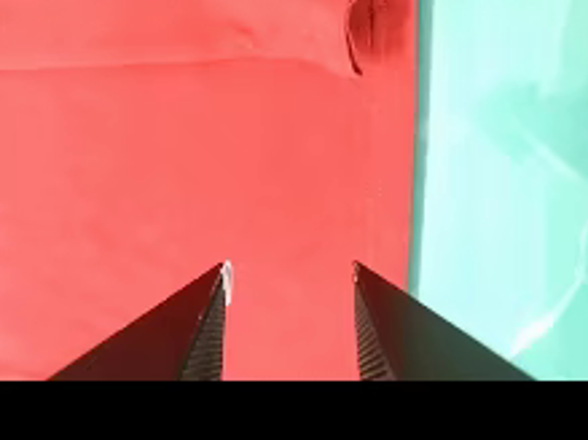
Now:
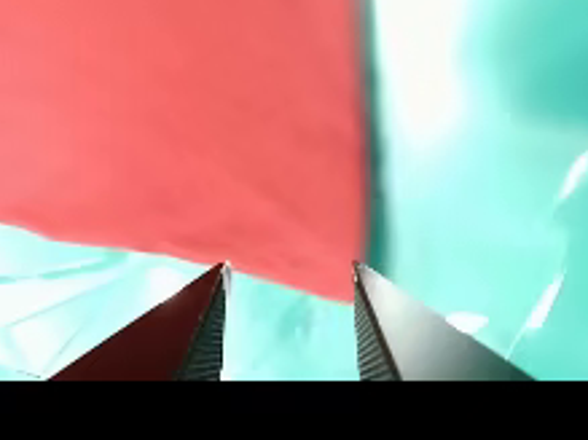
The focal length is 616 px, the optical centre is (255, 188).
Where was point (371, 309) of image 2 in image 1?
on the gripper
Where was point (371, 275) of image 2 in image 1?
on the gripper
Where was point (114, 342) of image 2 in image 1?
on the gripper
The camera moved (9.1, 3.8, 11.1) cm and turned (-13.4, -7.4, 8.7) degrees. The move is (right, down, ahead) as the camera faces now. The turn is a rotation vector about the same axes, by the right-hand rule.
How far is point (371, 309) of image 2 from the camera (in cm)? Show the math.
Same point in image 1: it moves with the camera, so can't triangulate
Estimated depth ≈ 14.0 cm
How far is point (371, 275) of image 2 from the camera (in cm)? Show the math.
Same point in image 1: it moves with the camera, so can't triangulate
Estimated depth ≈ 15.9 cm
